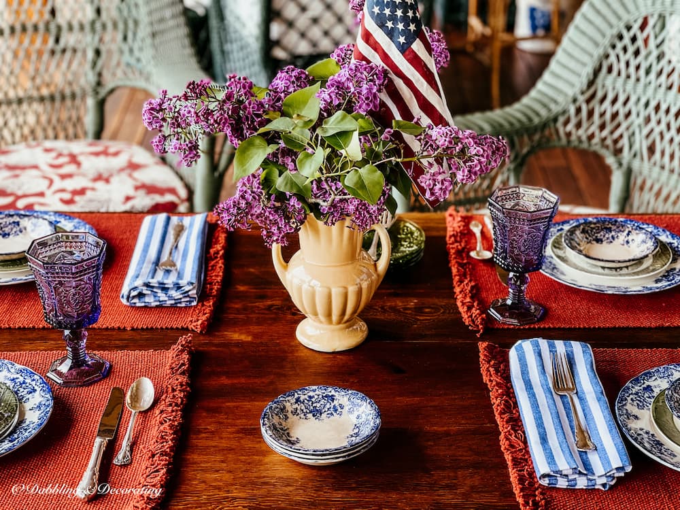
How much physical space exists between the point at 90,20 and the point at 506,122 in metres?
1.18

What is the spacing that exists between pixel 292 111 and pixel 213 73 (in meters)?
2.31

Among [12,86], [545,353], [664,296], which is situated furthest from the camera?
[12,86]

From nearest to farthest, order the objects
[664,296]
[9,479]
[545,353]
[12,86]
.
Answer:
[9,479]
[545,353]
[664,296]
[12,86]

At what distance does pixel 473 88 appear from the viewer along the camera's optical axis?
4207 mm

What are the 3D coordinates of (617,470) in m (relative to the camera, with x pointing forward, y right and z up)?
(0.85, 0.30, -0.23)

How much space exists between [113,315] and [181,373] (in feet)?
0.64

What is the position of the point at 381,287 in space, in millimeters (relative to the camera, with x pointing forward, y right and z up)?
(1247, 66, -51)

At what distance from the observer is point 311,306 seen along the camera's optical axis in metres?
1.07

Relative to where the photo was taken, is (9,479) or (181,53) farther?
(181,53)

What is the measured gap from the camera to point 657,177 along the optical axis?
1.90 metres

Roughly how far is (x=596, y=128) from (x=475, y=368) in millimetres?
1145

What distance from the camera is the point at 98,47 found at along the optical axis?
7.32 ft

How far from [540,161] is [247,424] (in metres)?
2.86

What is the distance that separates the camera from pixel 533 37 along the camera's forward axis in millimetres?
4305

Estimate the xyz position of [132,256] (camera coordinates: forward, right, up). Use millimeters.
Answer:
(1315, -345, -2)

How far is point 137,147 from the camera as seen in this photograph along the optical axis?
215cm

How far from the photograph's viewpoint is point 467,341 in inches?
43.9

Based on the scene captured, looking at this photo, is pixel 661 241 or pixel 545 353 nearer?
pixel 545 353

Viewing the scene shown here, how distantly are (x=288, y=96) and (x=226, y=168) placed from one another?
1.26 m

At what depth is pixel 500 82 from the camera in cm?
427

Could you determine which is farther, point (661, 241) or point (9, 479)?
point (661, 241)

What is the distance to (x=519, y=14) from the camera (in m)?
4.64
